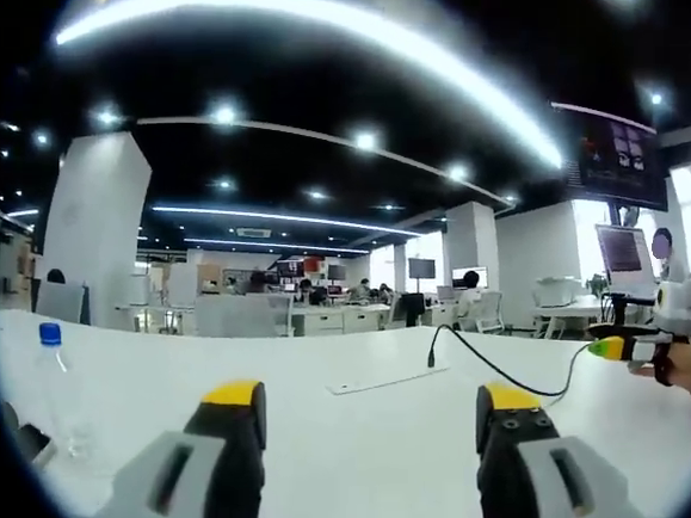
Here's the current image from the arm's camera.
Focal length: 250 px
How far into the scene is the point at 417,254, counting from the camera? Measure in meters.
6.314 m
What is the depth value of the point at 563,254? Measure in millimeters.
3588 mm
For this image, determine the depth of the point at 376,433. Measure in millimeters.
281 mm
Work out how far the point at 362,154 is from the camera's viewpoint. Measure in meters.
3.449 m
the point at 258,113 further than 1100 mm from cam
Yes
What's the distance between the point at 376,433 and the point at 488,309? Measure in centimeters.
329.2 cm
